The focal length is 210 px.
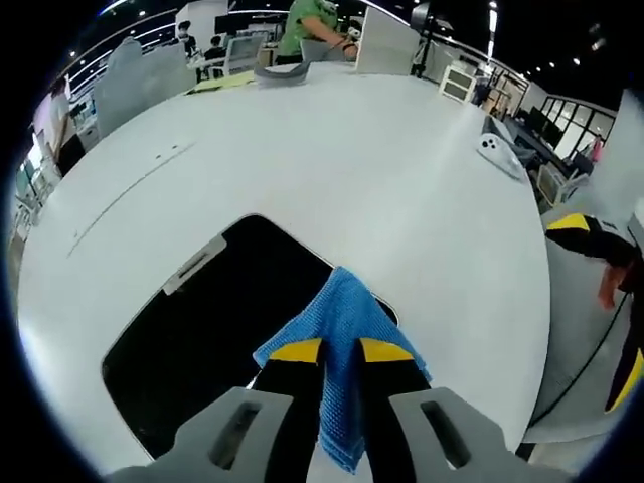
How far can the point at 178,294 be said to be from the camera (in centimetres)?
13.2

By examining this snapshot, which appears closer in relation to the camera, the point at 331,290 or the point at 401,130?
the point at 331,290

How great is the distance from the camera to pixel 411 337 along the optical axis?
0.475 feet

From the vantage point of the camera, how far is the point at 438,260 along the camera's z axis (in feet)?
0.619

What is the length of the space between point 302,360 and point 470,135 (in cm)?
66.3

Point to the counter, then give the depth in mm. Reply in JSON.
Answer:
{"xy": [382, 181], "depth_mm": 244}

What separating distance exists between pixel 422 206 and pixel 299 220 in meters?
0.140

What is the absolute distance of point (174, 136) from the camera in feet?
0.922

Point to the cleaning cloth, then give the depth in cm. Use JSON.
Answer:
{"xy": [337, 347], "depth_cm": 11.1}

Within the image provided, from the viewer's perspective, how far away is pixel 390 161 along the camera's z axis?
0.275 metres

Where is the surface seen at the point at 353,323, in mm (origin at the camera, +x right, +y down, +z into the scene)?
(12, 45, 120)

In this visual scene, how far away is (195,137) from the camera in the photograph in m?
0.276

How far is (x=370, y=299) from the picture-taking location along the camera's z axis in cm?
13.6

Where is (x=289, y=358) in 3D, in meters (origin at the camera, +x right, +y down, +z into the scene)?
(-0.020, 0.051, 0.085)

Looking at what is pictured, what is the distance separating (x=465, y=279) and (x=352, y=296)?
128 millimetres

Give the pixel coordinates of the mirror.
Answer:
(211, 323)

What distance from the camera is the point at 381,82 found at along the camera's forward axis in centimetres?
68.0

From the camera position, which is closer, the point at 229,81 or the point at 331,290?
the point at 331,290

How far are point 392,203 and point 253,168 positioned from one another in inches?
6.66

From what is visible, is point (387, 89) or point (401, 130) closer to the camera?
point (401, 130)
